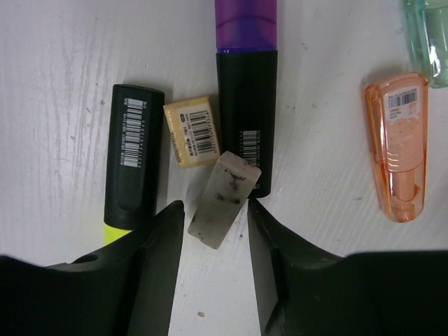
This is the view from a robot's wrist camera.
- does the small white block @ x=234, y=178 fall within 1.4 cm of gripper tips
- No.
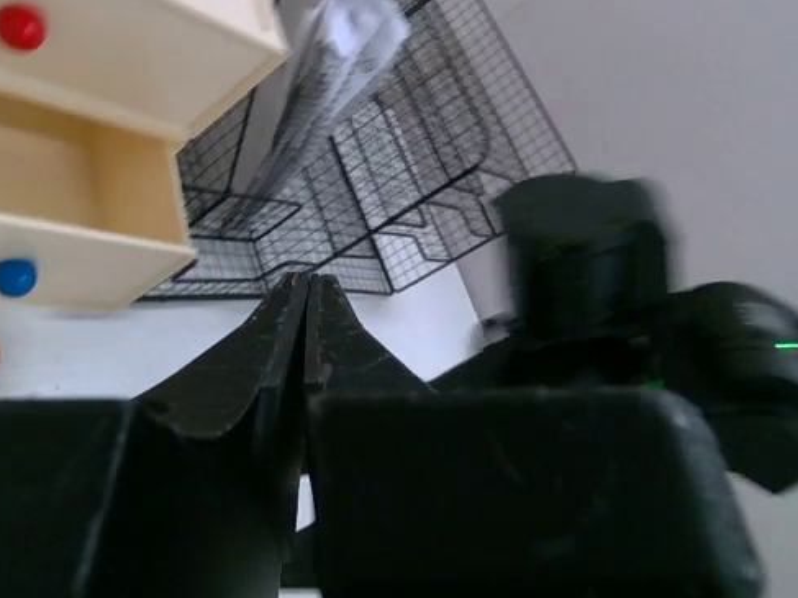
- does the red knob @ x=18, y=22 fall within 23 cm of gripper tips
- Yes.
